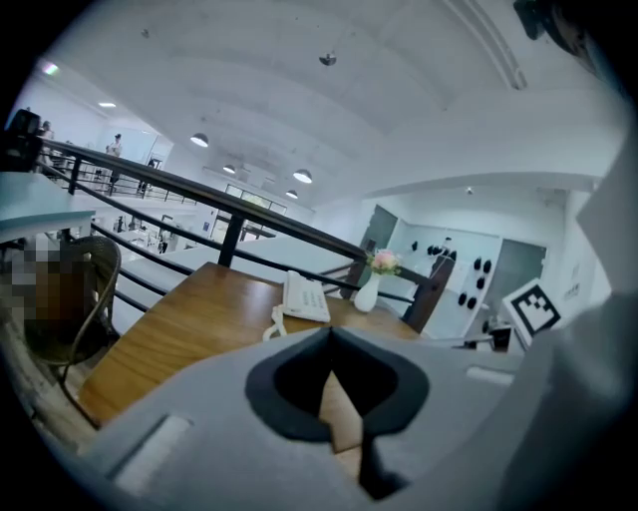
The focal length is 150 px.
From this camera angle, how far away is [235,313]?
0.430 m

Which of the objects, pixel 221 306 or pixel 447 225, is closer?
pixel 221 306

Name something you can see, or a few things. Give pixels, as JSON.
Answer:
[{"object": "telephone", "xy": [304, 296]}]

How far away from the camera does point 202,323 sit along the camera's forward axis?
1.057 feet

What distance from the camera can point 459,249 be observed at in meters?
3.065

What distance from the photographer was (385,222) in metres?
4.612

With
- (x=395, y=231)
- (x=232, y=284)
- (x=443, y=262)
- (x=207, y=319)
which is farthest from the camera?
(x=395, y=231)

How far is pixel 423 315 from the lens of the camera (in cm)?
155.8

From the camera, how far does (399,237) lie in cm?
481.7

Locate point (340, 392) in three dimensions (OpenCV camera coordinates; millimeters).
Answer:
(43, 338, 289)

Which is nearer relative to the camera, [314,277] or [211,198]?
[211,198]

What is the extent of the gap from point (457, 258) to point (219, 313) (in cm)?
457.5

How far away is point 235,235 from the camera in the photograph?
29.34 inches

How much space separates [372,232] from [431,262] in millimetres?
1975

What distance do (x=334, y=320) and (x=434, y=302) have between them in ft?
5.307

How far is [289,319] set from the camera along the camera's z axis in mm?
520

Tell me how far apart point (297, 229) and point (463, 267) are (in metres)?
4.115

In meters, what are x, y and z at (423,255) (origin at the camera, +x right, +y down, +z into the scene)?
(3.027, 0.054, 4.054)
